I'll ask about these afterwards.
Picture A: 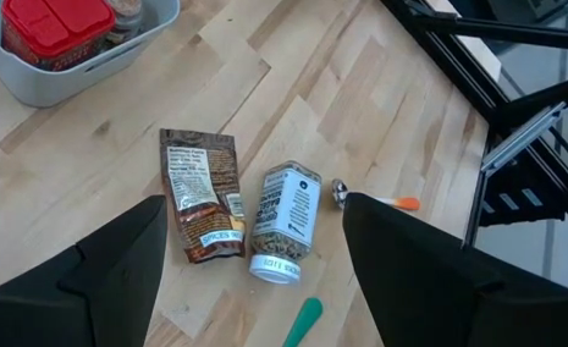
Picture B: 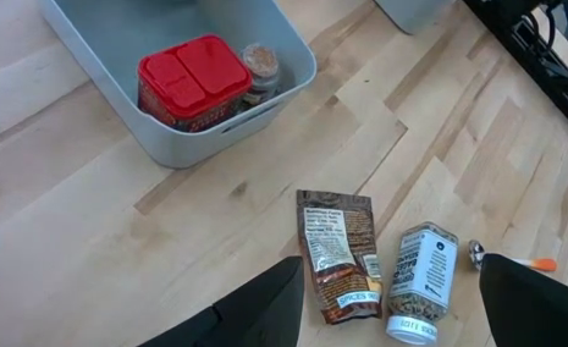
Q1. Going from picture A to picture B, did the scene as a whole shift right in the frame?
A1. yes

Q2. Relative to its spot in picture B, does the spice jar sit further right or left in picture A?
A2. left

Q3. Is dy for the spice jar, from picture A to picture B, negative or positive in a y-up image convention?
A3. negative

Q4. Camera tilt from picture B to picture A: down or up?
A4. down

